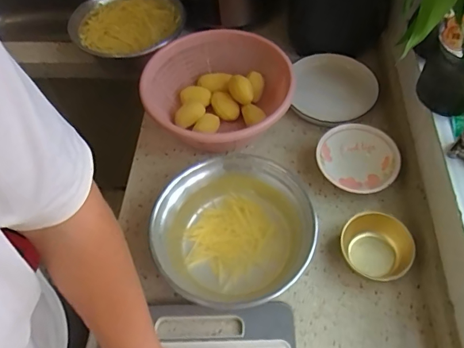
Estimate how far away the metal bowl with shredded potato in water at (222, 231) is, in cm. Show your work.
Endpoints: (148, 231), (317, 231)
Actual size: about 27.2 cm
Size in pixels = 317 - 148 = 169 px
Focal length: about 420 px
Depth = focal length * actual size / size in pixels = 420 * 27.2 / 169 = 67.6 cm
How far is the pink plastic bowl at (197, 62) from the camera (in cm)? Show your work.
Endpoints: (138, 90), (293, 90)
Actual size: about 30.8 cm
Size in pixels = 293 - 138 = 155 px
Depth = focal length * actual size / size in pixels = 420 * 30.8 / 155 = 83.5 cm
